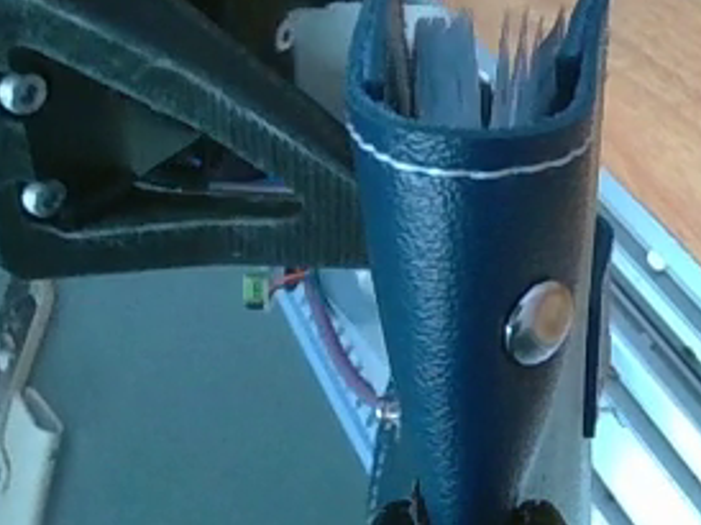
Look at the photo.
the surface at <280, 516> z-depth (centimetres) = 48
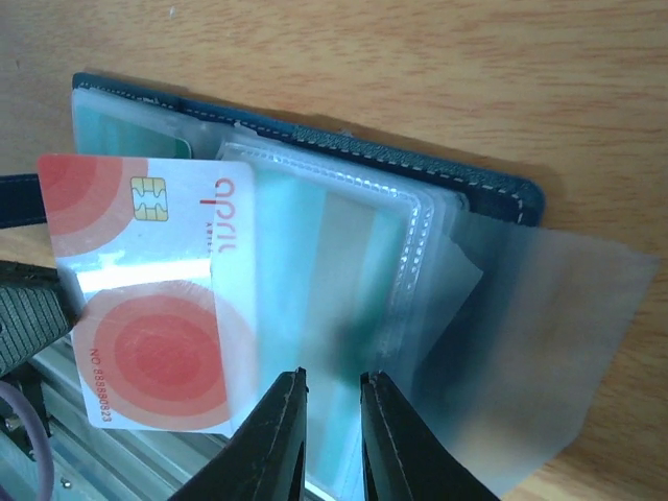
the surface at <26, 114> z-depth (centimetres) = 18
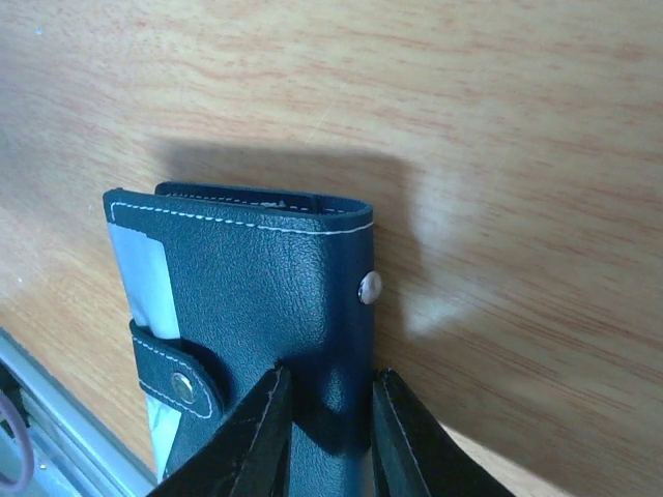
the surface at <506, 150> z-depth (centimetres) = 7
